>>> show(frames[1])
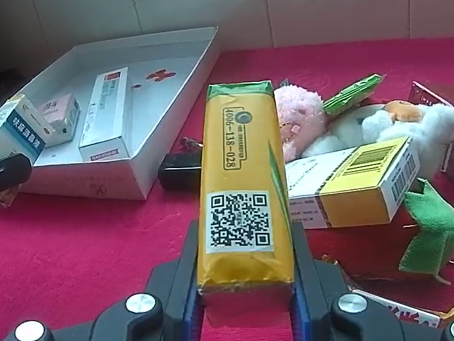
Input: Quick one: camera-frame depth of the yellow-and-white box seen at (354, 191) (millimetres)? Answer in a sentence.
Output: In camera coordinates, the yellow-and-white box seen at (354, 191) has a depth of 166 mm.
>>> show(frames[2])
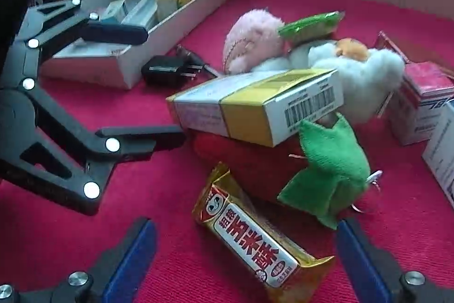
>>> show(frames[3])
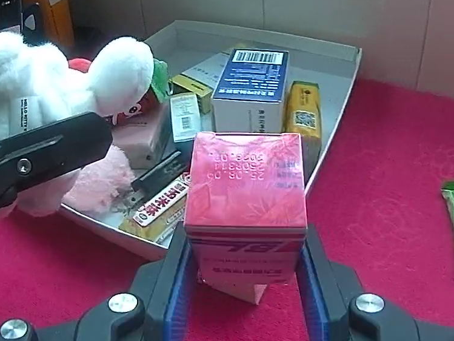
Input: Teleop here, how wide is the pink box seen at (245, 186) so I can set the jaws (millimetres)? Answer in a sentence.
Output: The real-world width of the pink box seen at (245, 186) is close to 33 mm.
